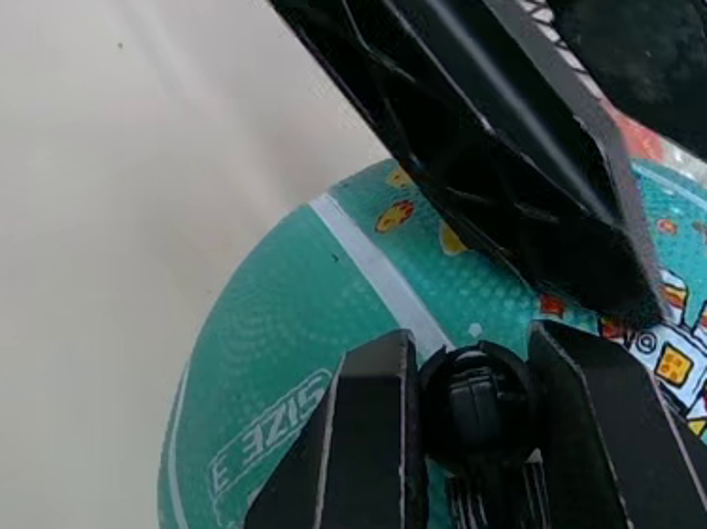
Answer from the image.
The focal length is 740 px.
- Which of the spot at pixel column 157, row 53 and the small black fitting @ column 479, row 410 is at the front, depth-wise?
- The small black fitting @ column 479, row 410 is closer to the camera.
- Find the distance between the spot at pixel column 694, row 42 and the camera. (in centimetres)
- Close to 15.3 cm.
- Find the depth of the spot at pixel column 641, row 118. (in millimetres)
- It's 165 mm away.
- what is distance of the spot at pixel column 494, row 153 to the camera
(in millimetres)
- I'd estimate 106 mm.
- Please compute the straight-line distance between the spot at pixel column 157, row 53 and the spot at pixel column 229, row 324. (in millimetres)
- I'd say 271 mm.
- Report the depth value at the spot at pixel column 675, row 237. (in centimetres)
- Approximately 12.6 cm.
